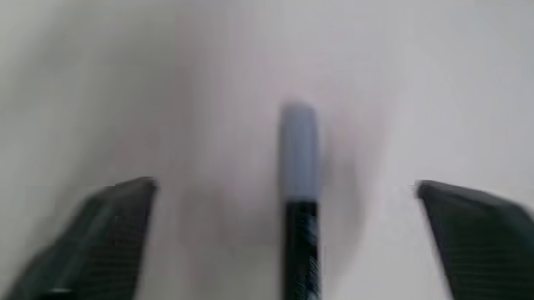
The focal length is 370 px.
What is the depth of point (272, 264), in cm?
11.1
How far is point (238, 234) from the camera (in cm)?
11.2
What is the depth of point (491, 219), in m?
0.070
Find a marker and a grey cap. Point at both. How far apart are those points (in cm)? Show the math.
Marker: pixel (299, 265), depth ≈ 10.1 cm
Grey cap: pixel (297, 150), depth ≈ 12.0 cm
Difference in the image plane ≈ 3.3 cm
Depth difference = 12.0 - 10.1 = 1.9 cm
Total distance = sqrt(difference in the image plane^2 + depth difference^2) = sqrt(3.3^2 + 1.9^2) = 3.8 cm
